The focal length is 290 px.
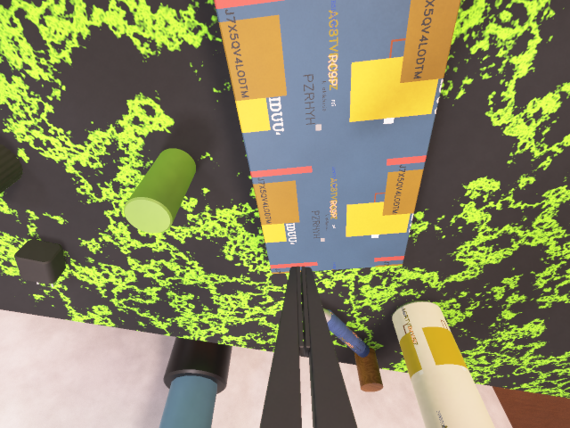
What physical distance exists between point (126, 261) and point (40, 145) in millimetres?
123

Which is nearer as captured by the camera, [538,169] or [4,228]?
[538,169]

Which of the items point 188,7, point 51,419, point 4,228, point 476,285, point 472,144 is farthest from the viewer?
point 51,419

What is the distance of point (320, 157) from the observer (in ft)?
0.578

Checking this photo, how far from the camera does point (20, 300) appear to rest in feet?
1.069

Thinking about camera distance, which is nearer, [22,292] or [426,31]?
[426,31]

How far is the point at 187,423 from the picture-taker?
35.6 cm

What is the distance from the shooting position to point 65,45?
0.549 feet

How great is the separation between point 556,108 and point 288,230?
0.192 meters

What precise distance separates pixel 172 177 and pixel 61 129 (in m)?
0.090

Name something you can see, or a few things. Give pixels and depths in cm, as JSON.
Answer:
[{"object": "marker", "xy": [346, 334], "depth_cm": 33.9}, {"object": "cylinder", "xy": [160, 192], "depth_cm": 16.9}, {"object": "can", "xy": [437, 369], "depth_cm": 26.4}, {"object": "box", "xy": [337, 120], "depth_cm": 16.2}, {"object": "plug", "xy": [40, 261], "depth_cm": 25.1}]

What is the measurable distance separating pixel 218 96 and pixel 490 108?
0.174 m

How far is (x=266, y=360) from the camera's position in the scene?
573mm

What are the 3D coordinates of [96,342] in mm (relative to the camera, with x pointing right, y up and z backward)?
(-324, -221, -505)

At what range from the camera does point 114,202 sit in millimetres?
239

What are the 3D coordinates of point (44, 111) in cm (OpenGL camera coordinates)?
(-15.7, 6.7, -19.2)

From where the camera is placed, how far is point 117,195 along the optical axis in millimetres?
234

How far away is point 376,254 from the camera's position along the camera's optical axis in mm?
230
